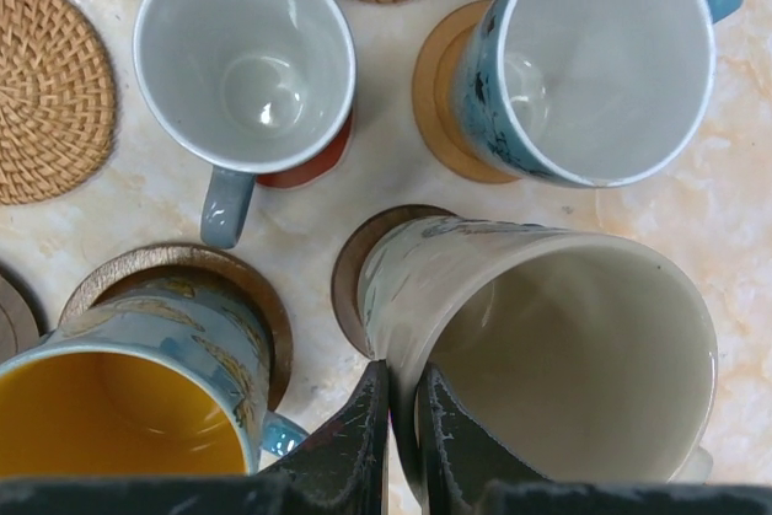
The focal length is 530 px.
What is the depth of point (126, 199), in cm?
25.0
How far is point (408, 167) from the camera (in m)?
0.28
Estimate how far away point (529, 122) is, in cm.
28.1
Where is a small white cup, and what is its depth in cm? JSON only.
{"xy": [244, 62], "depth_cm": 24.1}
